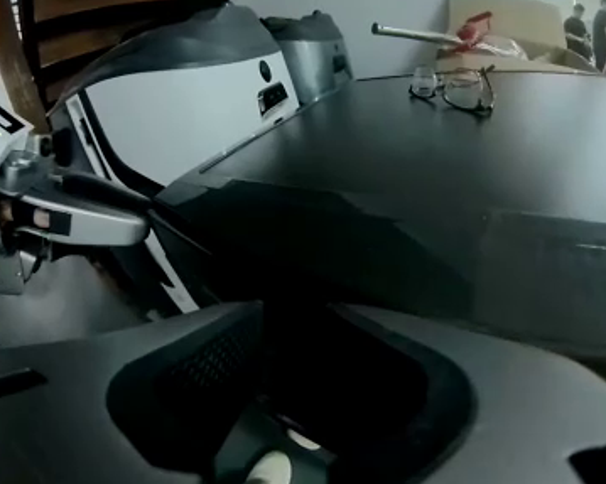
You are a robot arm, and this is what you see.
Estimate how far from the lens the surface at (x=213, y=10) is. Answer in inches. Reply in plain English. The distance between the lens and the surface at (x=213, y=10) is 14.3 in.
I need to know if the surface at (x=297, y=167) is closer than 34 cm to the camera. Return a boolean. True
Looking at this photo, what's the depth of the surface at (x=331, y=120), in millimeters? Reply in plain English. Along the camera's viewing axis, the surface at (x=331, y=120) is 260 mm out.
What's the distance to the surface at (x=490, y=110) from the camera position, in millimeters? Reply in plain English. Along the camera's viewing axis, the surface at (x=490, y=110) is 210 mm out.
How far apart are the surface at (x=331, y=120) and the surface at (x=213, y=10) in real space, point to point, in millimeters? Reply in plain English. The distance separating the surface at (x=331, y=120) and the surface at (x=213, y=10) is roughly 406 mm.
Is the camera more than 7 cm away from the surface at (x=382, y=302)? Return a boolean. True
